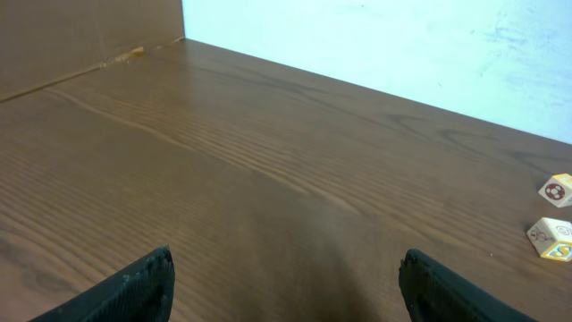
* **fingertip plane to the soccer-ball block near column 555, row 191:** 24.4 centimetres
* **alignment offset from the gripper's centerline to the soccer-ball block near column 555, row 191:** 34.3 centimetres to the right, then 12.5 centimetres down
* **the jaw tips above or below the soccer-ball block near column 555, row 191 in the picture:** below
